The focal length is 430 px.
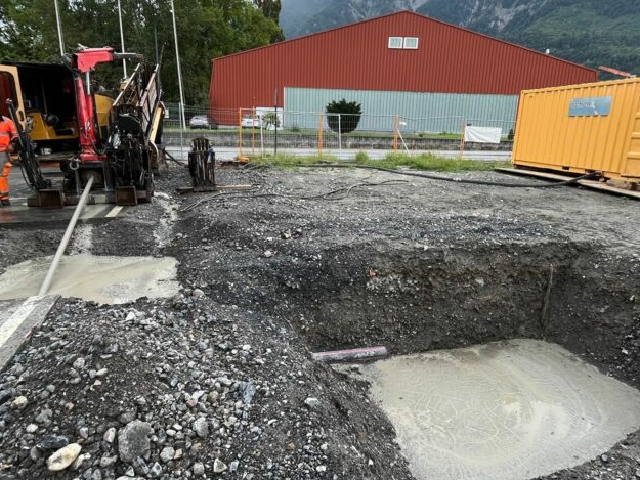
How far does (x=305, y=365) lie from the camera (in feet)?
10.9

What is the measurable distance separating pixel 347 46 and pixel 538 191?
20819mm

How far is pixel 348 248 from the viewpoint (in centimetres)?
493

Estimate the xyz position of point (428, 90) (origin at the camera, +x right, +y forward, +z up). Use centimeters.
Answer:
(725, 2758, 997)

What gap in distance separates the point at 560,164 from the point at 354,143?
9954mm

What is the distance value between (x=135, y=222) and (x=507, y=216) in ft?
18.0

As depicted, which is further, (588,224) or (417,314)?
(588,224)

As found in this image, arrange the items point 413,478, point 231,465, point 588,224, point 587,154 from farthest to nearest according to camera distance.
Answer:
point 587,154, point 588,224, point 413,478, point 231,465

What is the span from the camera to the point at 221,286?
4.23m

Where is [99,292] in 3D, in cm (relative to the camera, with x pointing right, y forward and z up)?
(-211, 419, -49)

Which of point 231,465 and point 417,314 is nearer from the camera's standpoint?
point 231,465

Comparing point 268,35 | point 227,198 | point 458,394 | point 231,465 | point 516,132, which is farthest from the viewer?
point 268,35

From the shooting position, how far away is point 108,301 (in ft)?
13.0

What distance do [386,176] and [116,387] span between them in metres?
9.90

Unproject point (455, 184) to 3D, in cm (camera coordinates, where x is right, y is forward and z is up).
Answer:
(331, 1021, 136)

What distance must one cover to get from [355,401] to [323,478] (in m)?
1.44

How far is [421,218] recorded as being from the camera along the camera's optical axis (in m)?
6.10

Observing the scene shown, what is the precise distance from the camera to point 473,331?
5007mm

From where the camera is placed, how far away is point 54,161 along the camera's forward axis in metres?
7.36

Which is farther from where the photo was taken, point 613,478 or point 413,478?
point 413,478

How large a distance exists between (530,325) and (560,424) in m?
1.49

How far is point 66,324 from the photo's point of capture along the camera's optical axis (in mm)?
2996

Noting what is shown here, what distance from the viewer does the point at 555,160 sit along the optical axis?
10.9 m
